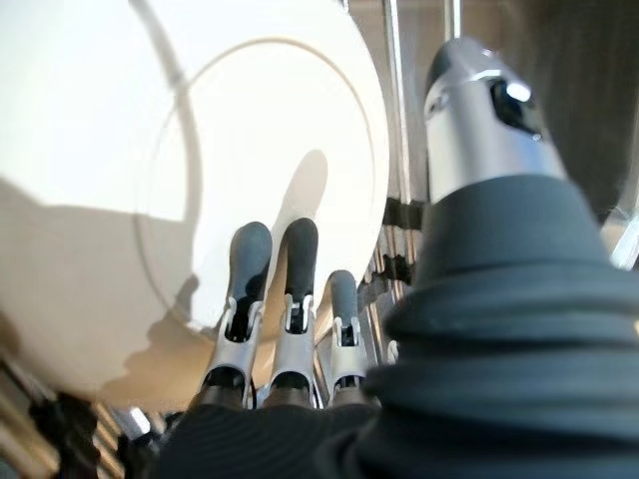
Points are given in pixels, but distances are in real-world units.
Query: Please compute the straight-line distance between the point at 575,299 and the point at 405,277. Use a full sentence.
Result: Going straight from the point at 575,299 to the point at 405,277 covers 19.8 cm.
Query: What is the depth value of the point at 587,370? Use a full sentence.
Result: The estimated depth of the point at 587,370 from the camera is 4.3 cm.
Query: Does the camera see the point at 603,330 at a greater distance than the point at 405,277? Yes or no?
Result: no
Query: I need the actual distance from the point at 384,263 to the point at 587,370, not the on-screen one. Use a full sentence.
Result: The distance separating the point at 384,263 and the point at 587,370 is roughly 20.1 cm.
